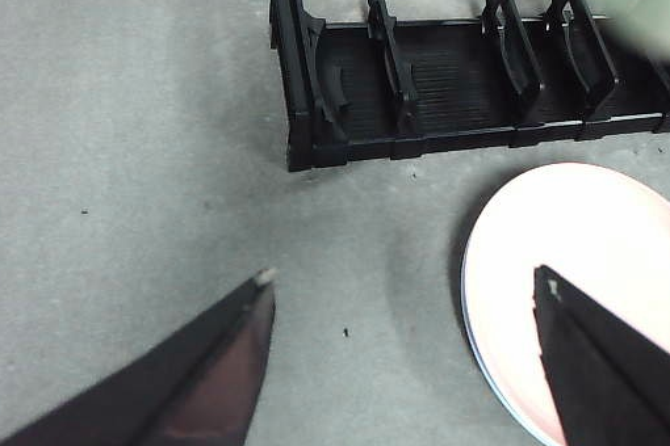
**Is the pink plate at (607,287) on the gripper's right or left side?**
right

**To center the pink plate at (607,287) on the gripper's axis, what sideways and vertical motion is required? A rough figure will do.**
right: 14 cm, down: 18 cm

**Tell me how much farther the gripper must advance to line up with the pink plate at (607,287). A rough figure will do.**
26 cm

